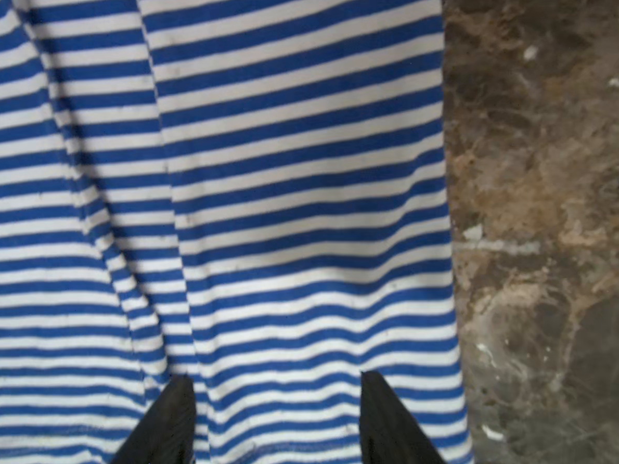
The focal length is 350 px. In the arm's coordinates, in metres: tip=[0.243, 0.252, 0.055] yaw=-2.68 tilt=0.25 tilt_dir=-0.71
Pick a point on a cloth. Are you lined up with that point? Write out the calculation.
Cloth: at (126, 79)
Where the gripper would land: (289, 302)
Error right in the image ~ -0.059 m
Error up in the image ~ 0.079 m
Image right, in the arm's axes = (cos(yaw), sin(yaw)) = (cos(-2.68), sin(-2.68)) = (-0.895, -0.445)
Image up, in the arm's axes = (-sin(yaw), cos(yaw)) = (0.445, -0.895)
Move = error right * image right + error up * image up = -0.059 * (-0.895, -0.445) + 0.079 * (0.445, -0.895) = (0.088, -0.044) m
Goal = tip + move = (0.243, 0.252) + (0.088, -0.044) = (0.331, 0.208) m
Length of the move = sqrt(0.088**2 + (-0.044)**2) = 0.098 m
Lined up (within 0.02 m)? 0.098 >= 0.02, so no
